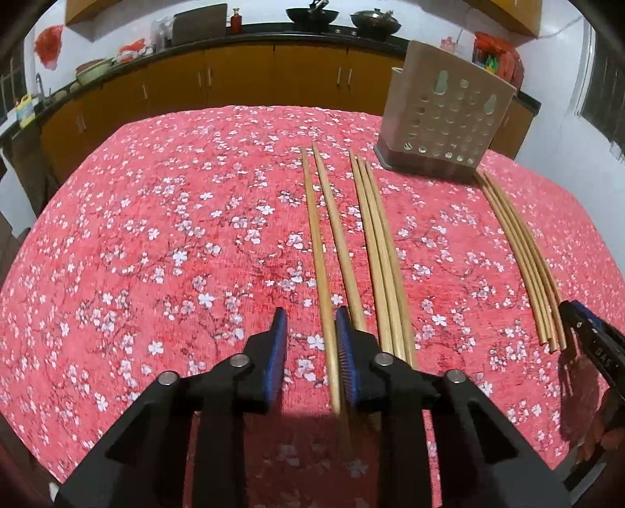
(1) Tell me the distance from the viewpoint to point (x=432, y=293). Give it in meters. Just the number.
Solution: 0.147
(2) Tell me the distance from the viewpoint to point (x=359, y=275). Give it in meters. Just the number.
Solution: 0.152
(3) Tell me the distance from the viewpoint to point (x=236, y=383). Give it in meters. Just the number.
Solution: 0.066
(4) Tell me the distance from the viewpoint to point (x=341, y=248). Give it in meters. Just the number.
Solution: 0.159
